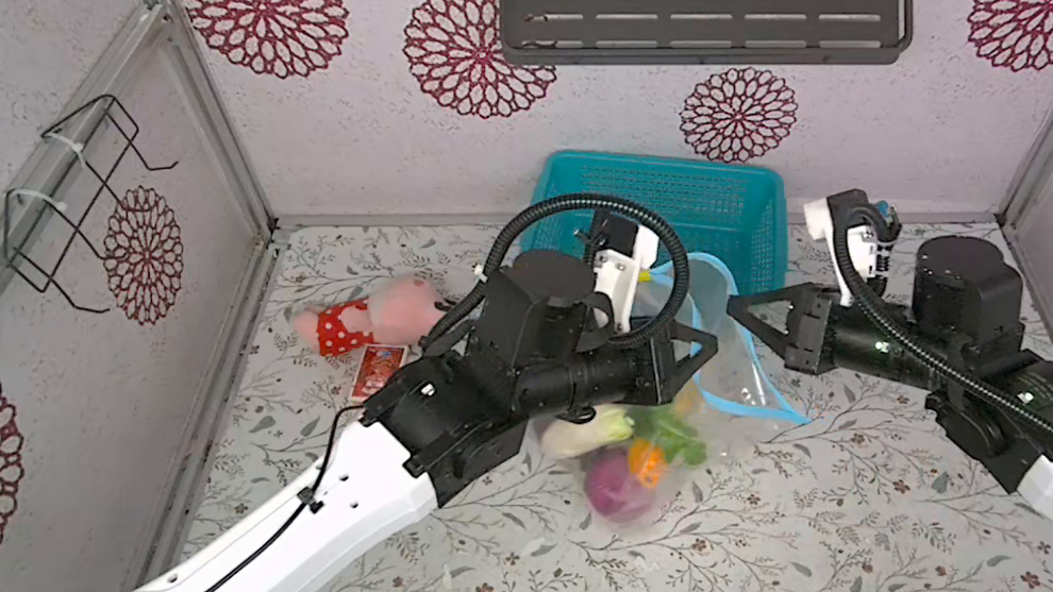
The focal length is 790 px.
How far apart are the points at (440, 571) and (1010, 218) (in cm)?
100.4
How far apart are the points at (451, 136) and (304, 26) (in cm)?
24.2
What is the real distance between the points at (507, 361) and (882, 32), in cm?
69.8
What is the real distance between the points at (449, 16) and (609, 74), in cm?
22.7
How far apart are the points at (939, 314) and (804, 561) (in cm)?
44.8
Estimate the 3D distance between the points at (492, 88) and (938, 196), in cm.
72.0
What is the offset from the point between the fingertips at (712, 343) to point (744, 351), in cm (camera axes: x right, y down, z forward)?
3.1, 0.8, 2.2
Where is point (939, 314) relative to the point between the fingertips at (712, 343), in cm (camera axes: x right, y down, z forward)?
14.4, -2.8, -11.5
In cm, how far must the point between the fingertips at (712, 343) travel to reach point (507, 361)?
22.3
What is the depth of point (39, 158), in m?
0.78
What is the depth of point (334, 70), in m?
1.07
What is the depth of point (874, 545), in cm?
90.7
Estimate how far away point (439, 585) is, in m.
0.88
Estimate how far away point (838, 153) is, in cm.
119.8
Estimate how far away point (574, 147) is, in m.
1.18
